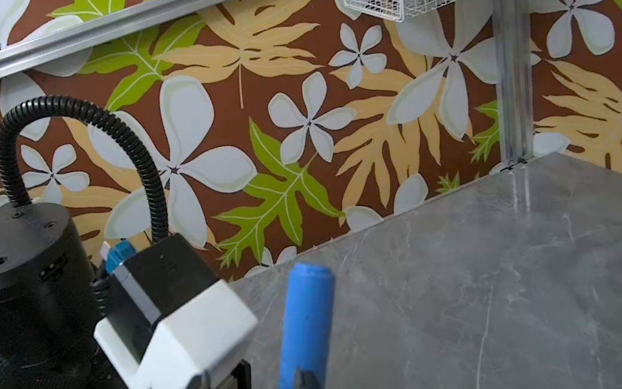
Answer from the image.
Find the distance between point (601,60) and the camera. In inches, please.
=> 24.7 in.
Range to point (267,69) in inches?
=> 23.6 in.
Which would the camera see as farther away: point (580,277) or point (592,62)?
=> Point (592,62).
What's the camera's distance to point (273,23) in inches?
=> 22.8 in.
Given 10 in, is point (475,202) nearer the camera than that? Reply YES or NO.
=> NO.
